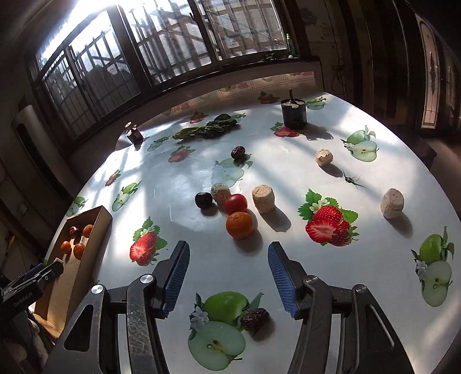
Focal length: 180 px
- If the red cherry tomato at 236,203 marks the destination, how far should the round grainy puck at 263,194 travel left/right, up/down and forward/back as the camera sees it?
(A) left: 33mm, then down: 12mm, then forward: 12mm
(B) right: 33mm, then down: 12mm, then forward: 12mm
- A
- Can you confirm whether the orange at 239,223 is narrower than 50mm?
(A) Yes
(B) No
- A
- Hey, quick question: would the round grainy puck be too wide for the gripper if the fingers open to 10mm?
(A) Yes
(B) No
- A
